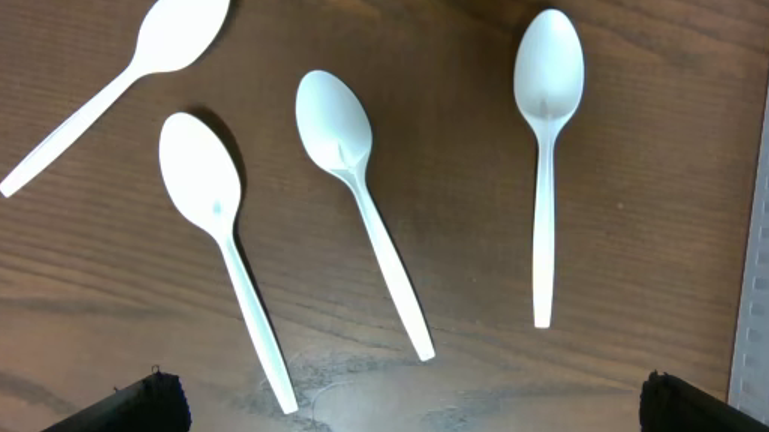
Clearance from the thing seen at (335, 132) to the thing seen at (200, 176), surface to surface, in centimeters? 4 centimeters.
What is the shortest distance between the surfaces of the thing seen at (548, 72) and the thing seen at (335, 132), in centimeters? 6 centimeters.
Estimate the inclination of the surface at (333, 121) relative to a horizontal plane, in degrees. 5°.
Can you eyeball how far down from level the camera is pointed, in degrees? 86°.
